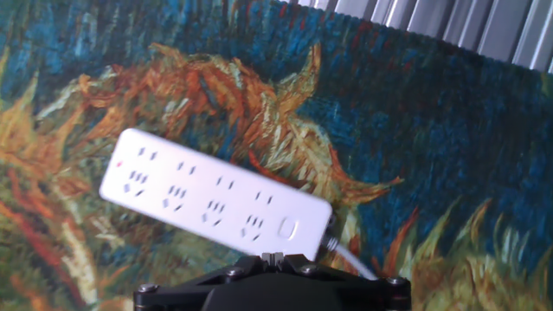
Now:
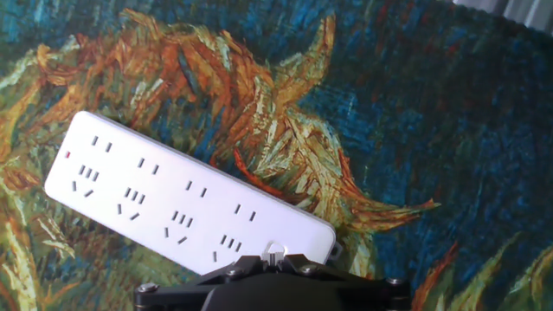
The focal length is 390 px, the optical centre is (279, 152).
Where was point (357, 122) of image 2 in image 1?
[341, 123]
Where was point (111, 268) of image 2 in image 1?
[156, 251]
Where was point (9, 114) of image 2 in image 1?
[59, 134]
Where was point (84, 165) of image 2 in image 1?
[134, 171]
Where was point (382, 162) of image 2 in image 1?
[361, 152]
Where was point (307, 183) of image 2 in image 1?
[306, 171]
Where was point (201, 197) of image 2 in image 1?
[229, 189]
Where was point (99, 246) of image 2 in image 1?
[145, 234]
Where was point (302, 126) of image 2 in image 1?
[300, 129]
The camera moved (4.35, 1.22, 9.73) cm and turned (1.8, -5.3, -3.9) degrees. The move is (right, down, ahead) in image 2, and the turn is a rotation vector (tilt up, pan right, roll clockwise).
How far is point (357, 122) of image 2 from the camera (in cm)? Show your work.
In image 1: (341, 123)
Lens distortion: small
Corrected for the turn = (341, 123) rotated by (-1.8, 5.3, 3.9) degrees = (380, 140)
Shift in x = 380 - 357 = 23 px
Pixels from centre = 380 - 279 = 101 px
Depth = (focal length * move right - pixels from centre * move ahead) / shift = (390 * 4.35 - 101 * 9.73) / 23 = (1696.5 - 982.73) / 23 = 713.77 / 23 = 31.0 cm
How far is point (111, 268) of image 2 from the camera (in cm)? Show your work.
In image 1: (156, 251)
Lens distortion: small
Corrected for the turn = (156, 251) rotated by (-1.8, 5.3, 3.9) degrees = (187, 254)
Shift in x = 187 - 111 = 76 px
Pixels from centre = 187 - 279 = -92 px
Depth = (focal length * move right - pixels from centre * move ahead) / shift = (390 * 4.35 - (-92) * 9.73) / 76 = (1696.5 - (-895.16)) / 76 = 2591.66 / 76 = 34.1 cm
